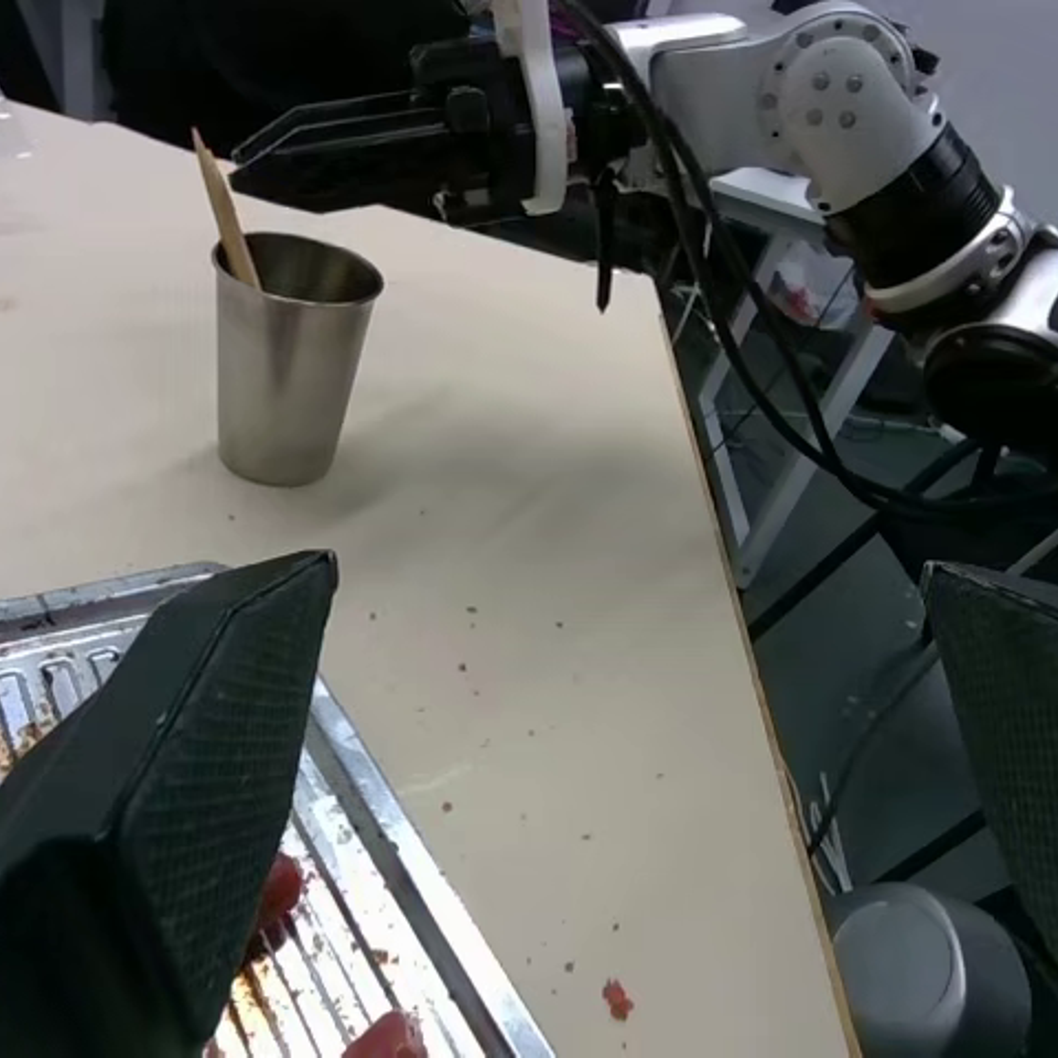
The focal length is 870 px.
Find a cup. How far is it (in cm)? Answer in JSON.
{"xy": [294, 331], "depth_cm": 31.3}
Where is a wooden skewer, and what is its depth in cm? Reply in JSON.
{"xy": [230, 232], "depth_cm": 30.4}
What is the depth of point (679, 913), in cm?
24.9
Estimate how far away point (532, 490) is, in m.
0.399
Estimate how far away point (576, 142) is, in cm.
32.0
